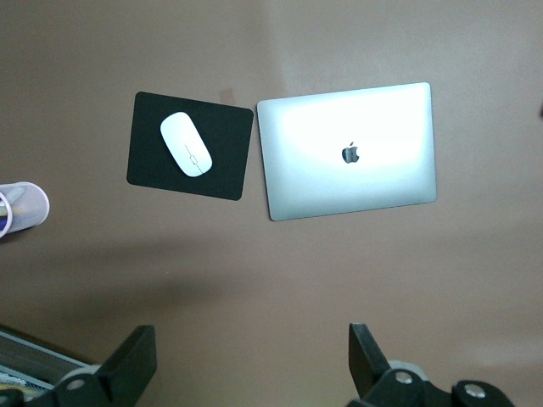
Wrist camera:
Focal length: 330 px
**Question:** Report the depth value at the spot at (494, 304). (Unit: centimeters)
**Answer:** 62.3 cm

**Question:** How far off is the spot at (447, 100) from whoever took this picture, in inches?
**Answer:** 22.6 in

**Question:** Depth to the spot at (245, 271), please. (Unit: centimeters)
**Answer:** 60.7 cm

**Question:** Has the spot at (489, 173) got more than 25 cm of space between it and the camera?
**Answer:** yep

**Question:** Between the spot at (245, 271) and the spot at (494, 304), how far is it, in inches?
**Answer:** 18.8 in

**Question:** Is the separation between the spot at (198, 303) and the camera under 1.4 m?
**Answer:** yep

